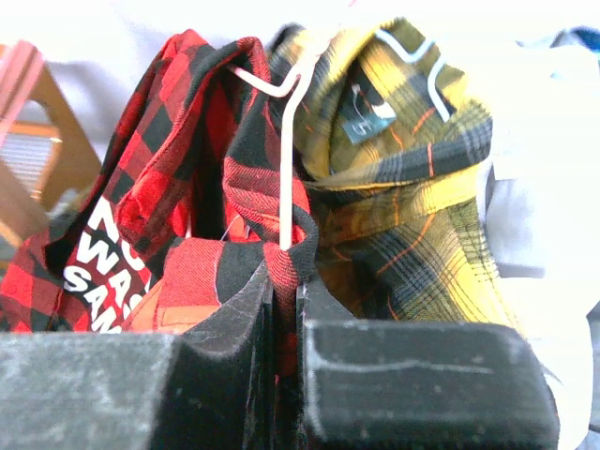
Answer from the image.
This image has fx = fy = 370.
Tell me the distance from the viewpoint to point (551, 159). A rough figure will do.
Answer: 25 centimetres.
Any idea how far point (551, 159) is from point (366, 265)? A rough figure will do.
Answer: 15 centimetres.
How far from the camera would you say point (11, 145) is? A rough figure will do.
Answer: 54 centimetres.
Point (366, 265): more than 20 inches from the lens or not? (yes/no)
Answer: No.
